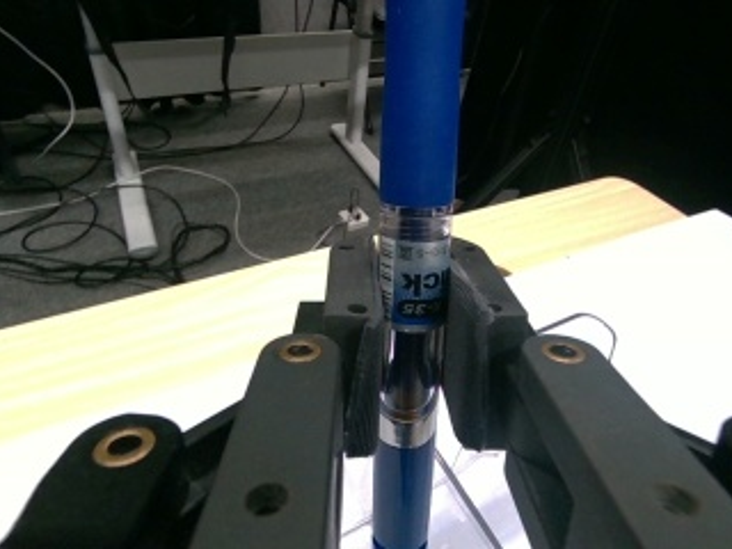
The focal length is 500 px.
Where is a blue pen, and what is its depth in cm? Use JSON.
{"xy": [406, 465], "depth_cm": 11.5}
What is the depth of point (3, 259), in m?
1.22
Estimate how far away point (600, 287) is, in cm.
35.4
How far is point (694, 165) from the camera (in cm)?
94.1
